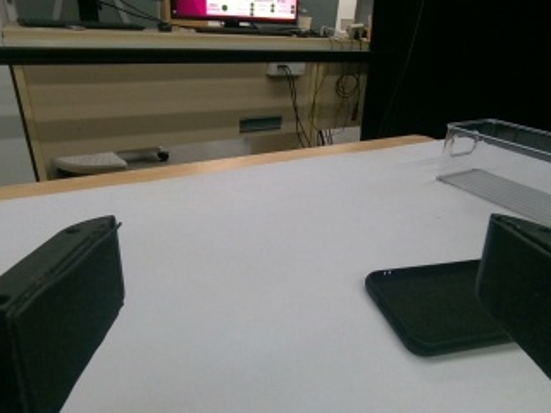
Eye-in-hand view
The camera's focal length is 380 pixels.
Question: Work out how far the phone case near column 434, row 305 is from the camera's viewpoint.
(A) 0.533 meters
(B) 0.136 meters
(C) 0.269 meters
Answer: C

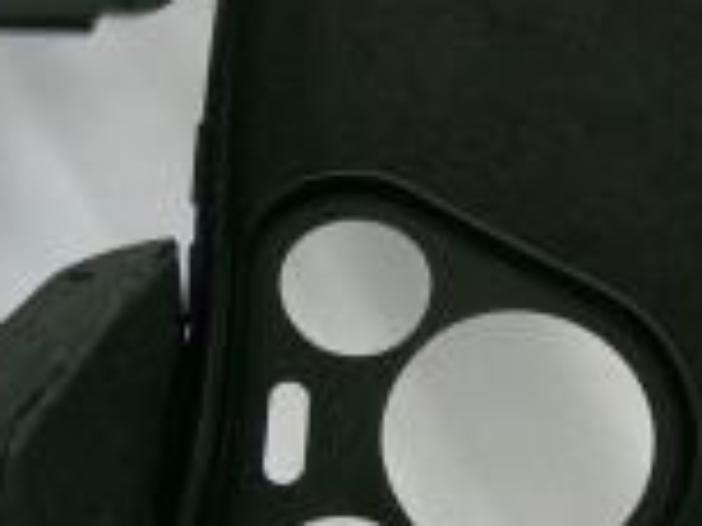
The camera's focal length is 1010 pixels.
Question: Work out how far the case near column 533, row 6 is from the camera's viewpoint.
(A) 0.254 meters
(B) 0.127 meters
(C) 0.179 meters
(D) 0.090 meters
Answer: B

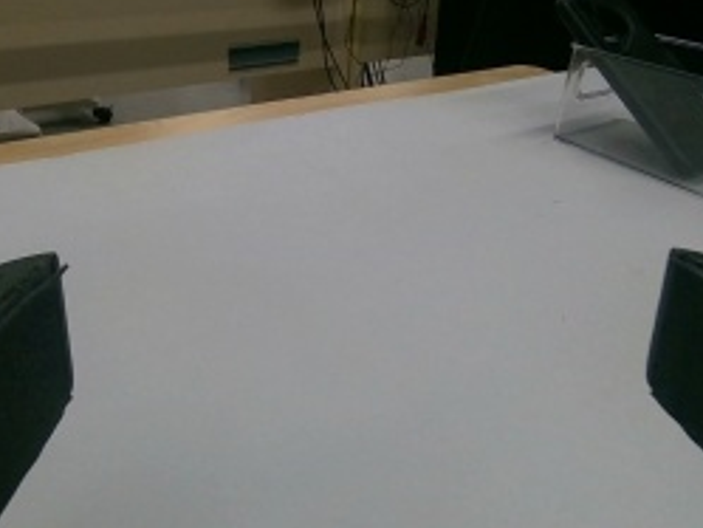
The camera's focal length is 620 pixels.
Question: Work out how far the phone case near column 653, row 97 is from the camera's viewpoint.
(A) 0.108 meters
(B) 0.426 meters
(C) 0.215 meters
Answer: B

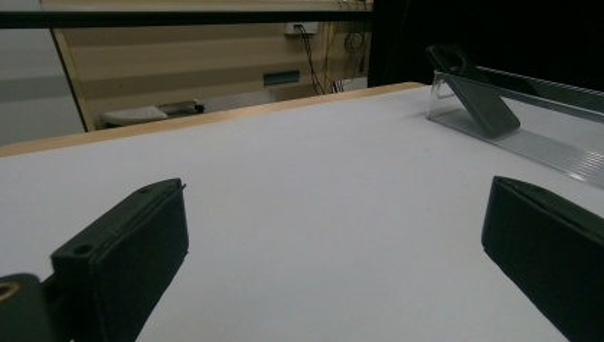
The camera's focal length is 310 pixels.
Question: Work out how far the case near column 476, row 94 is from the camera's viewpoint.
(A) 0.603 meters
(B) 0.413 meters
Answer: B

